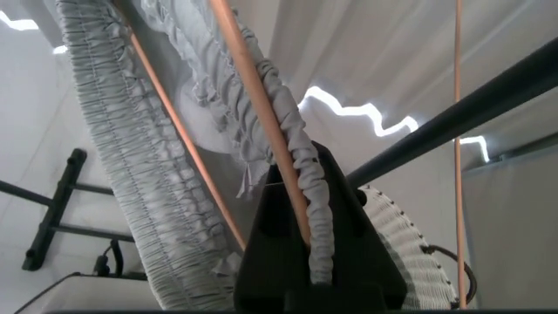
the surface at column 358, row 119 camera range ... 130.3 cm
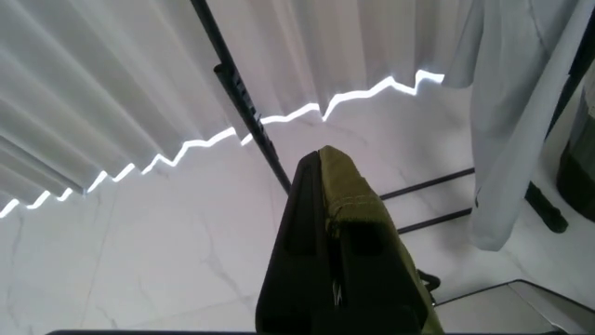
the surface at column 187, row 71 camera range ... 123.2 cm
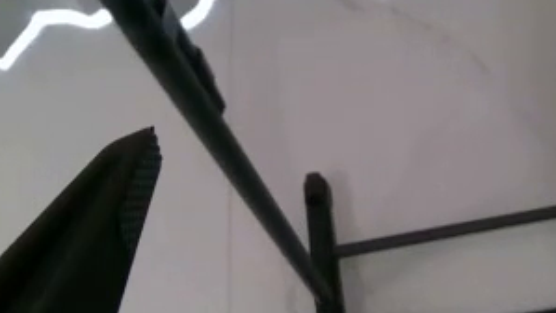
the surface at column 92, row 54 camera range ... 122.3 cm
